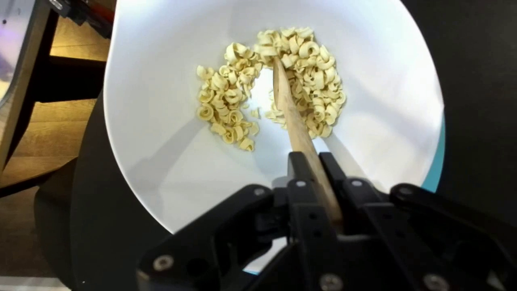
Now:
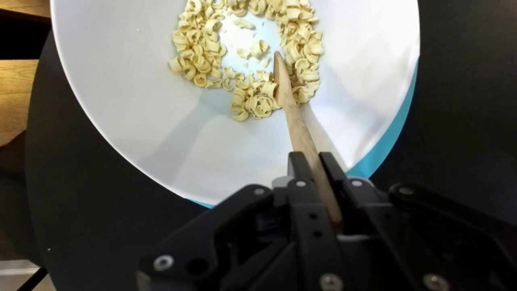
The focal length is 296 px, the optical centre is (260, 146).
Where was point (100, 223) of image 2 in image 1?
[132, 260]
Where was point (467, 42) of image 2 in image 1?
[502, 104]
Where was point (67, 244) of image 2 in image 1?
[100, 277]
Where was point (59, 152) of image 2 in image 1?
[101, 191]
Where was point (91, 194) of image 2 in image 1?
[127, 231]
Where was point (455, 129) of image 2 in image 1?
[492, 189]
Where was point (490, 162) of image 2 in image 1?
out of view
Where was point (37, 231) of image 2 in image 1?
[75, 262]
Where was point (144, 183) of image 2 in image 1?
hidden
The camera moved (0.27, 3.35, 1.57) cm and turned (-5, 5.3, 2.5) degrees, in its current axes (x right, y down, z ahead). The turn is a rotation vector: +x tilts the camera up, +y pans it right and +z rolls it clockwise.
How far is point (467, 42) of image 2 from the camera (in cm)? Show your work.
Same point in image 1: (502, 104)
Lens distortion: small
Corrected for the turn = (502, 104) rotated by (5, -5.3, -2.5) degrees = (461, 71)
Disparity in y = 71 − 42 = 29 px
Pixels from centre = 71 − 146 = -75 px
Depth = (focal length × move down − pixels from centre × move ahead) / disparity = (296 × 3.35 − (-75) × 1.57) / 29 = (991.6 − (-117.75)) / 29 = 1109.35 / 29 = 38.3 cm
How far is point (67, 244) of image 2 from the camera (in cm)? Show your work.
Same point in image 1: (100, 277)
Lens distortion: small
Corrected for the turn = (100, 277) rotated by (5, -5.3, -2.5) degrees = (75, 261)
Disparity in y = 261 − 244 = 17 px
Pixels from centre = 261 − 146 = 115 px
Depth = (focal length × move down − pixels from centre × move ahead) / disparity = (296 × 3.35 − 115 × 1.57) / 17 = (991.6 − 180.55) / 17 = 811.05 / 17 = 47.7 cm
